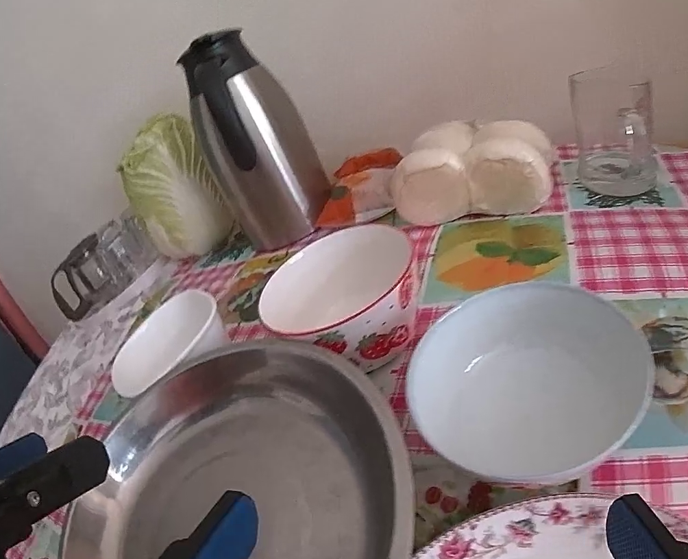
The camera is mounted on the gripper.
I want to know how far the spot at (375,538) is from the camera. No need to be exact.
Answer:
0.16 m
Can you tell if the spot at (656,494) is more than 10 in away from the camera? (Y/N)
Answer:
N
